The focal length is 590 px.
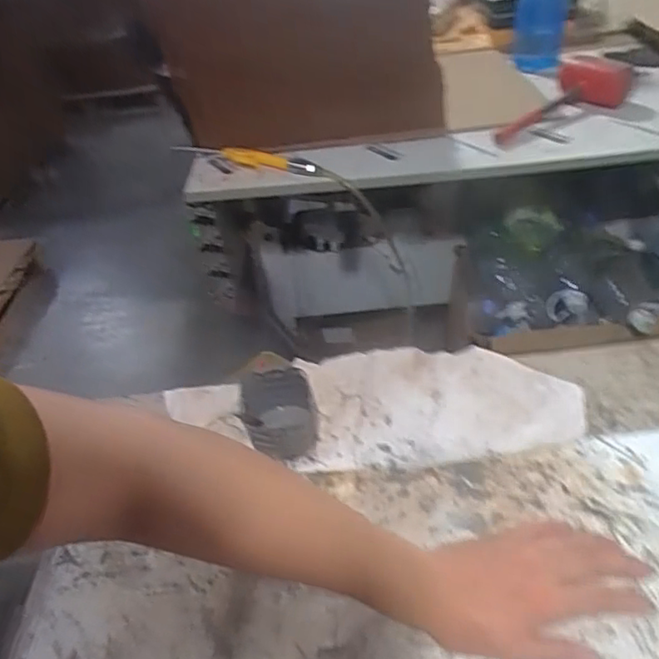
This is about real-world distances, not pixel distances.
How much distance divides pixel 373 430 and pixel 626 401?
0.244 m

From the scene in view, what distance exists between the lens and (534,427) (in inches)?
20.68

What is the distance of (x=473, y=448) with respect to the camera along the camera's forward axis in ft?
1.719

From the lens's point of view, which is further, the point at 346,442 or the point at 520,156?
the point at 520,156

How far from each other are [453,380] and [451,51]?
141.0 centimetres

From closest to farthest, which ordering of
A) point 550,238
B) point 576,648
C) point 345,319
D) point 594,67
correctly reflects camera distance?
point 576,648, point 594,67, point 550,238, point 345,319

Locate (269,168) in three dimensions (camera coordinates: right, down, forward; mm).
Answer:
(-116, -311, 1137)

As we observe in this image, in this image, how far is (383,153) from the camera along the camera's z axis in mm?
1160

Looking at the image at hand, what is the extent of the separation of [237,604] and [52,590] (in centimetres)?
14.9

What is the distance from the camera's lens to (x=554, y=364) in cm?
60.8

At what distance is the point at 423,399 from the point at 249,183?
69.7 cm

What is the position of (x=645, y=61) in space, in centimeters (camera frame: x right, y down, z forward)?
(73.1, -61.9, 136.5)

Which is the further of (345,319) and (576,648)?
(345,319)

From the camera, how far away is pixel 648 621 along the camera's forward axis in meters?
0.403

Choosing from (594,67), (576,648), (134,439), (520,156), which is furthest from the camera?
(594,67)

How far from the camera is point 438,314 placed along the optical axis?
1.708 m

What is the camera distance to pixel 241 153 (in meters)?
1.147

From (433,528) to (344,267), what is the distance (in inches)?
47.55

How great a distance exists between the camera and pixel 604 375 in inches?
23.25

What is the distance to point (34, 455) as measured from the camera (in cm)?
26.7

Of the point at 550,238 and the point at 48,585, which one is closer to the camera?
the point at 48,585

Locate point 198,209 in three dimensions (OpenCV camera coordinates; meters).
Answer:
(-0.254, -0.233, 1.142)

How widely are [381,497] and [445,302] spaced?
1.239 metres
